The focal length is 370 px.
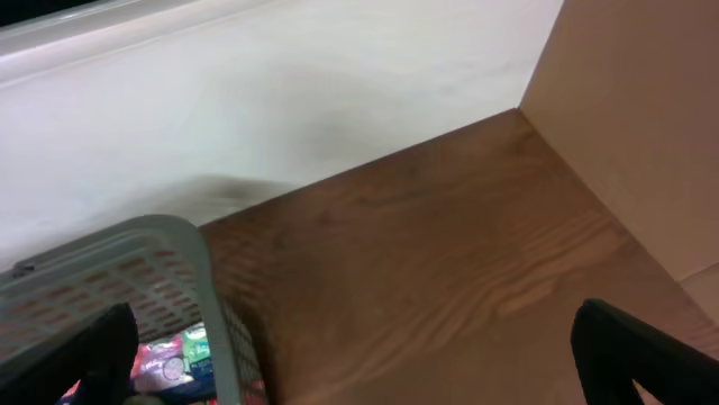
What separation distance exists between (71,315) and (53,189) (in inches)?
7.46

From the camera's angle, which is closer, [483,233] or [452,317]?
[452,317]

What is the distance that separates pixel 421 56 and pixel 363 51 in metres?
0.102

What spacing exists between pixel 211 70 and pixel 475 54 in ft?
1.318

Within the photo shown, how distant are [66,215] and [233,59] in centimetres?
35.6

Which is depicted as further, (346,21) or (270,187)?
(270,187)

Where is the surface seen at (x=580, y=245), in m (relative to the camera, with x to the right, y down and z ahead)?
(0.369, 0.074, 0.596)

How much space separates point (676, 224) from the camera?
514 millimetres

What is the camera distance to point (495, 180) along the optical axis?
67.4 centimetres

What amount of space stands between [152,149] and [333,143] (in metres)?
0.278

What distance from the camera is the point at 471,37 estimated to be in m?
0.549

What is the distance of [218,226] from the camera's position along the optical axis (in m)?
0.681

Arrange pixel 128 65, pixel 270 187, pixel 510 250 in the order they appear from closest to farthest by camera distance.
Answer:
pixel 128 65
pixel 510 250
pixel 270 187

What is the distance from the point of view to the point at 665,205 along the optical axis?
1.701 ft

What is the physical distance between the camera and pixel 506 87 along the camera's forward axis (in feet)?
2.244

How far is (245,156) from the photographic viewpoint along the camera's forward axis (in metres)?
0.583

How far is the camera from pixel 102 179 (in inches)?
20.01

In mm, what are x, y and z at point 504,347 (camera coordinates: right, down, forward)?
(217, 213, 530)

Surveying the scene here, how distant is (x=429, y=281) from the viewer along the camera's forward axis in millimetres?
590

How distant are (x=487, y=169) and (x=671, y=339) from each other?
2.142ft

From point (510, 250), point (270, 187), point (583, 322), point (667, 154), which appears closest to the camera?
point (583, 322)

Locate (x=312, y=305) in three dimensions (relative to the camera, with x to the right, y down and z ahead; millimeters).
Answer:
(-70, 168, 588)

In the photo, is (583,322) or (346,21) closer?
(583,322)
